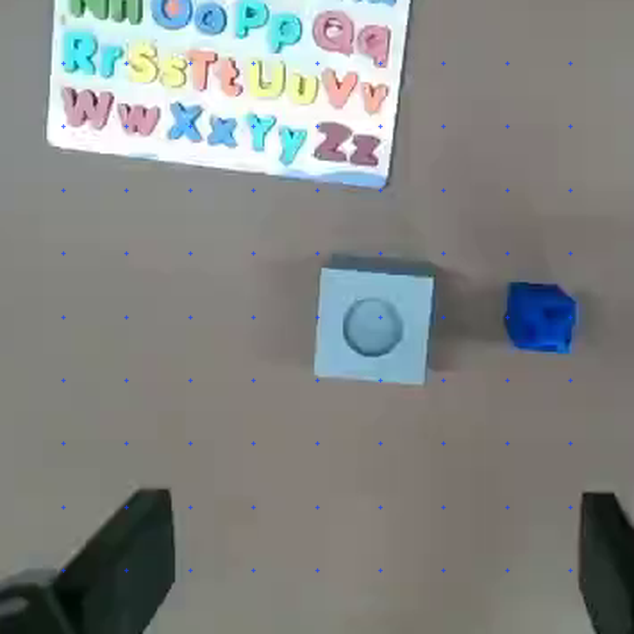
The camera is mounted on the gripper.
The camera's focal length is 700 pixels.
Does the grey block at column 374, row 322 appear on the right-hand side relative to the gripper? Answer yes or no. No
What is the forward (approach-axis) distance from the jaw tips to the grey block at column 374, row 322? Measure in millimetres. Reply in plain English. Looks like 411 mm.
